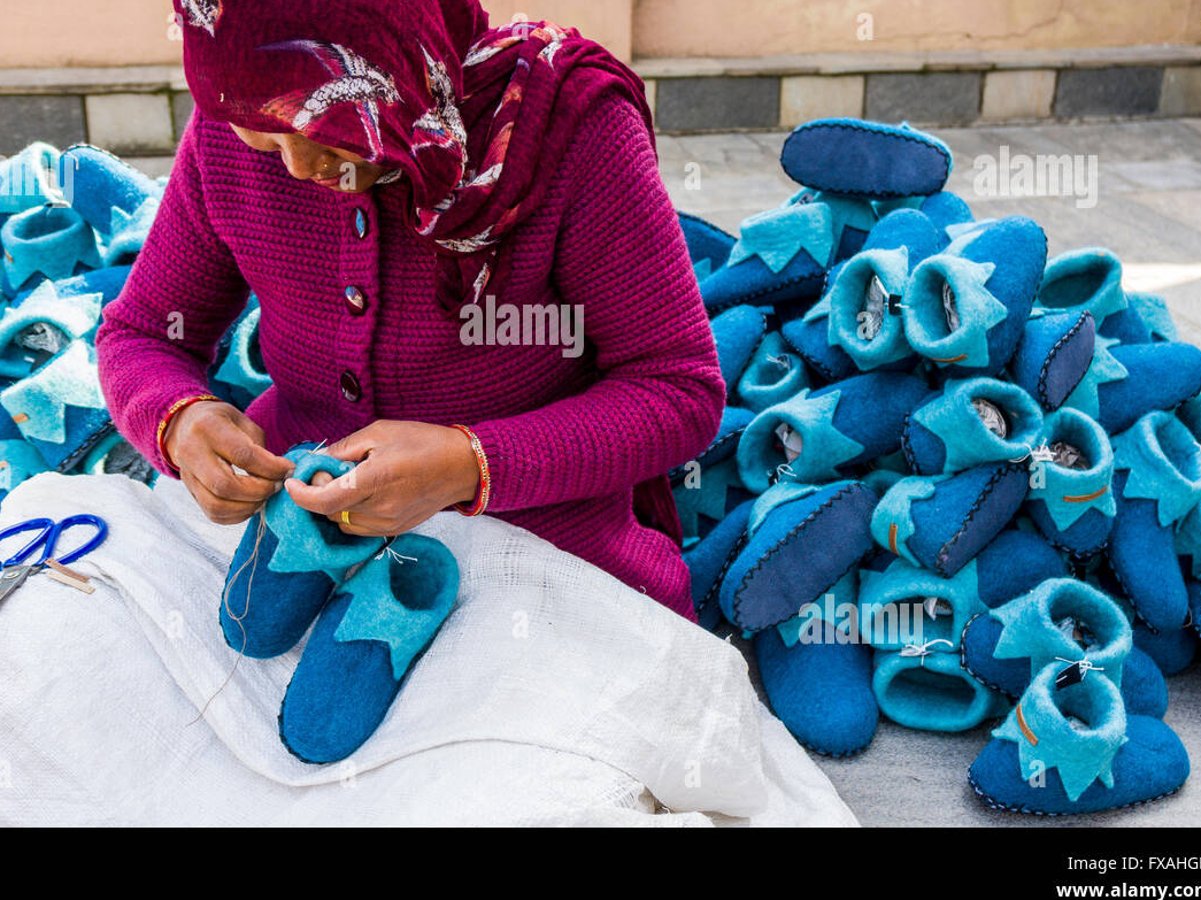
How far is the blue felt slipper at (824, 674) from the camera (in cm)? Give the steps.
Opposite edges: (827, 589), (854, 754)
Physical size parallel to the image plane ≈ 23.4 cm
Apparent size = √((854 - 827)² + (754 - 589)²) = 167 px
Focal length ≈ 1270 px
Distance from the camera = focal length × physical size / apparent size = 1270 × 23.4 / 167 = 178.0 cm
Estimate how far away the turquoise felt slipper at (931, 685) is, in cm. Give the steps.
Opposite edges: (875, 697), (1003, 697)
Physical size parallel to the image plane ≈ 18.0 cm
Apparent size = 1003 - 875 = 128 px
Distance from the camera = focal length × physical size / apparent size = 1270 × 18.0 / 128 = 178.6 cm
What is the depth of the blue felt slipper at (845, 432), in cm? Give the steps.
Opposite edges: (736, 455), (928, 399)
Physical size parallel to the image plane ≈ 30.1 cm
Apparent size = √((928 - 736)² + (455 - 399)²) = 200 px
Distance from the camera = focal length × physical size / apparent size = 1270 × 30.1 / 200 = 191.1 cm
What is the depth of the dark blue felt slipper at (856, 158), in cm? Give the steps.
Opposite edges: (782, 150), (951, 169)
Physical size parallel to the image plane ≈ 30.1 cm
Apparent size = √((951 - 782)² + (169 - 150)²) = 170 px
Distance from the camera = focal length × physical size / apparent size = 1270 × 30.1 / 170 = 224.9 cm
